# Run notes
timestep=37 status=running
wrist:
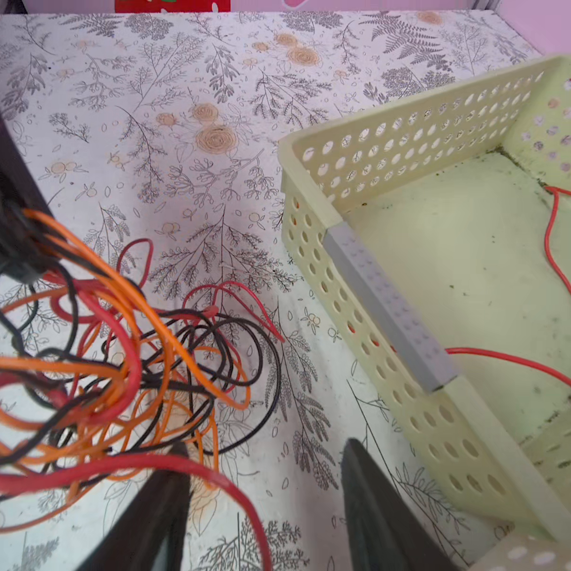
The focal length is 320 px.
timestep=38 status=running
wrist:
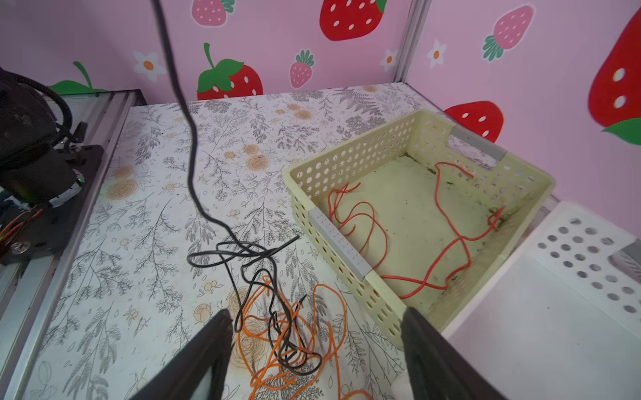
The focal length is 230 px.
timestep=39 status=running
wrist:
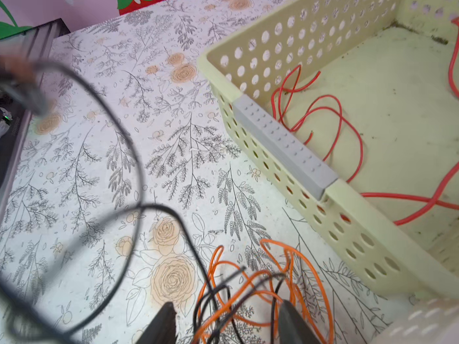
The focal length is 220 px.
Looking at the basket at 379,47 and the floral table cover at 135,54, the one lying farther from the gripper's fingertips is the floral table cover.
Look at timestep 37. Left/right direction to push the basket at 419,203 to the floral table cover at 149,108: left.
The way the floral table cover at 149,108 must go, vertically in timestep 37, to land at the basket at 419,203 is down.
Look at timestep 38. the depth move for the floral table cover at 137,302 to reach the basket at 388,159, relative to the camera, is farther
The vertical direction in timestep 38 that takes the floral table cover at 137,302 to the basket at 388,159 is up.
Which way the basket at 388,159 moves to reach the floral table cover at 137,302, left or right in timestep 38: left.
